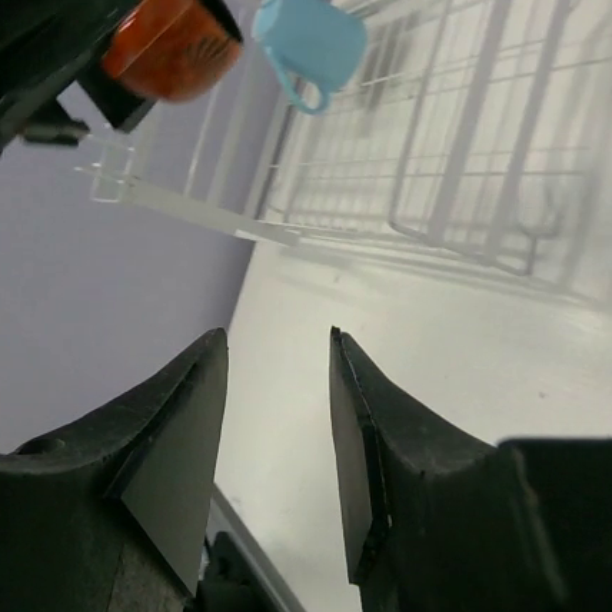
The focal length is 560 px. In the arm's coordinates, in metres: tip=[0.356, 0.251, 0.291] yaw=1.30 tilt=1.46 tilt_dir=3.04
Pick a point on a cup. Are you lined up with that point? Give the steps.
Cup: at (178, 42)
Where the gripper would land, going straight down: right of the image
Offset right in the image ≈ -0.059 m
Offset up in the image ≈ 0.164 m
Image right, in the arm's axes = (cos(yaw), sin(yaw)) = (cos(1.30), sin(1.30)) = (0.267, 0.964)
Image up, in the arm's axes = (-sin(yaw), cos(yaw)) = (-0.964, 0.267)
Move = offset right · image right + offset up · image up = -0.059 · (0.267, 0.964) + 0.164 · (-0.964, 0.267) = (-0.174, -0.013) m
Target = tip + move = (0.356, 0.251) + (-0.174, -0.013) = (0.182, 0.238) m
Length of the move = √((-0.174)² + (-0.013)²) = 0.174 m
Lined up (within 0.02 m)? 0.174 ≥ 0.02, so no
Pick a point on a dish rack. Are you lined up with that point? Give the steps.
Dish rack: at (451, 152)
Where the gripper would land, going straight down: right of the image
Offset right in the image ≈ -0.133 m
Offset up in the image ≈ 0.286 m
Image right, in the arm's axes = (cos(yaw), sin(yaw)) = (cos(1.30), sin(1.30)) = (0.267, 0.964)
Image up, in the arm's axes = (-sin(yaw), cos(yaw)) = (-0.964, 0.267)
Move = offset right · image right + offset up · image up = -0.133 · (0.267, 0.964) + 0.286 · (-0.964, 0.267) = (-0.311, -0.052) m
Target = tip + move = (0.356, 0.251) + (-0.311, -0.052) = (0.045, 0.199) m
Length of the move = √((-0.311)² + (-0.052)²) = 0.315 m
Lined up (within 0.02 m)? 0.315 ≥ 0.02, so no
